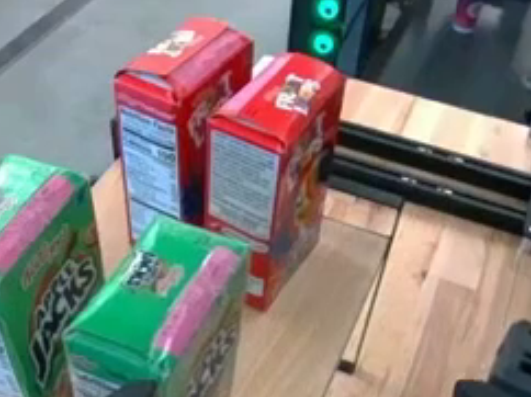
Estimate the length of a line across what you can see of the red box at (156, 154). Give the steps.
Real size ≈ 13.0 cm
Edges: (130, 235), (202, 18)
Size in the image = √((202 - 130)² + (235 - 18)²) = 229 px
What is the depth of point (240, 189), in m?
0.35
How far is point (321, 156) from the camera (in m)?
0.38
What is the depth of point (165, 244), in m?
0.27
